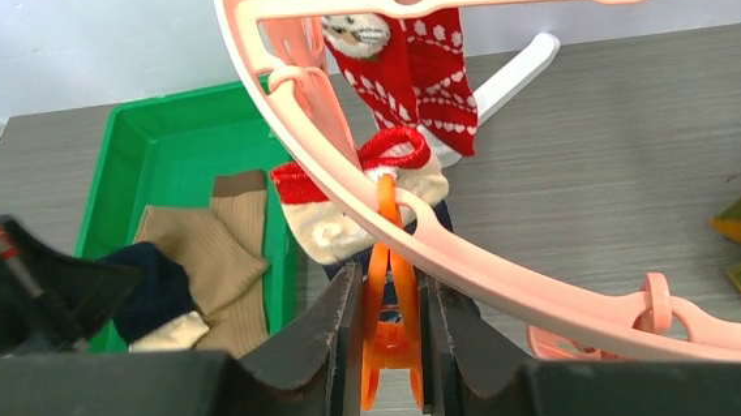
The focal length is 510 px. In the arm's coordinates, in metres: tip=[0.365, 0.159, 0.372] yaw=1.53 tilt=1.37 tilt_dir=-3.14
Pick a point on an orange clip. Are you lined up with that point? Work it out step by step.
Orange clip: at (389, 343)
Going straight down, the gripper lands at: (398, 283)
Gap right in the picture ≈ 0.000 m
Gap up in the picture ≈ -0.019 m
Picture right, in the arm's axes = (cos(yaw), sin(yaw)) = (cos(1.53), sin(1.53)) = (0.041, 0.999)
Picture up, in the arm's axes = (-sin(yaw), cos(yaw)) = (-0.999, 0.041)
Move = gap right × picture right + gap up × picture up = 0.000 × (0.041, 0.999) + (-0.019) × (-0.999, 0.041) = (0.019, -0.001) m
New position = tip + move = (0.365, 0.159) + (0.019, -0.001) = (0.384, 0.158) m
Distance to move = √(0.019² + (-0.001)²) = 0.019 m
Lined up (within 0.02 m)? 0.019 < 0.02, so yes
